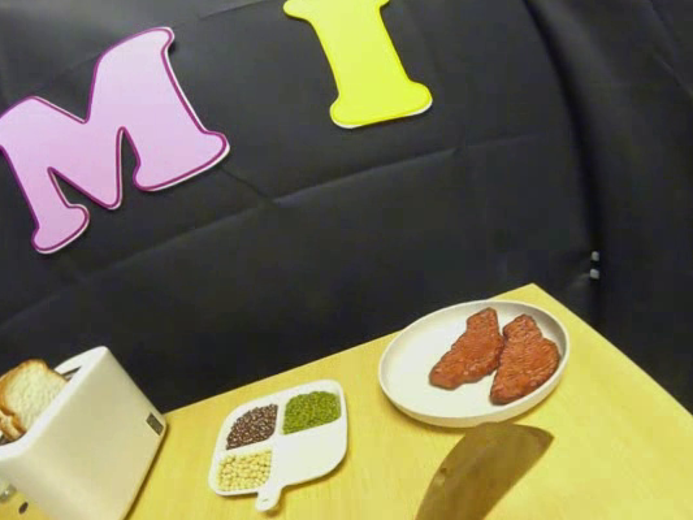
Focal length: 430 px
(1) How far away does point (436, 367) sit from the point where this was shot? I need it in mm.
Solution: I'd say 420 mm.
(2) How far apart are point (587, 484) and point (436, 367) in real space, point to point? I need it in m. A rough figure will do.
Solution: approx 0.22 m
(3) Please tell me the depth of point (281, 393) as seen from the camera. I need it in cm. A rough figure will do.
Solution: Close to 48 cm.
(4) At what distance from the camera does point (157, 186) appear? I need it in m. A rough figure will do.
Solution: It's 0.58 m away.
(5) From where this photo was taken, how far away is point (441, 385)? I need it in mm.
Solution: The depth is 393 mm.
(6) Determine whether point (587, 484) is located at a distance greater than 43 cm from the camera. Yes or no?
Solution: No
